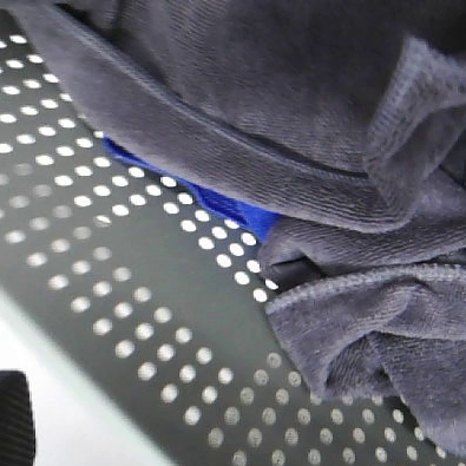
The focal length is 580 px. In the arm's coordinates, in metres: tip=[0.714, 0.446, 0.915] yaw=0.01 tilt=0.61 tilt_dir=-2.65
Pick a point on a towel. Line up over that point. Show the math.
Towel: pixel (441, 178)
Going straight down, the gripper lands at: (411, 216)
Offset right in the picture ≈ 0.001 m
Offset up in the picture ≈ 0.001 m
Picture right, in the arm's axes = (cos(yaw), sin(yaw)) = (cos(0.01), sin(0.01)) = (1.000, 0.010)
Picture up, in the arm's axes = (-sin(yaw), cos(yaw)) = (-0.010, 1.000)
Move = offset right × picture right + offset up × picture up = 0.001 × (1.000, 0.010) + 0.001 × (-0.010, 1.000) = (0.001, 0.001) m
Target = tip + move = (0.714, 0.446) + (0.001, 0.001) = (0.715, 0.447) m
Distance to move = √(0.001² + 0.001²) = 0.001 m
Already lined up (within 0.02 m)? 0.001 < 0.02, so yes
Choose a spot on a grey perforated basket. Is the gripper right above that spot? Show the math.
Grey perforated basket: pixel (123, 307)
Going straight down, the gripper lands at: (411, 216)
Offset right in the picture ≈ -0.076 m
Offset up in the picture ≈ -0.035 m
Picture right, in the arm's axes = (cos(yaw), sin(yaw)) = (cos(0.01), sin(0.01)) = (1.000, 0.010)
Picture up, in the arm's axes = (-sin(yaw), cos(yaw)) = (-0.010, 1.000)
Move = offset right × picture right + offset up × picture up = -0.076 × (1.000, 0.010) + (-0.035) × (-0.010, 1.000) = (-0.076, -0.036) m
Target = tip + move = (0.714, 0.446) + (-0.076, -0.036) = (0.638, 0.410) m
Distance to move = √((-0.076)² + (-0.036)²) = 0.084 m
Lined up (within 0.02 m)? 0.084 ≥ 0.02, so no
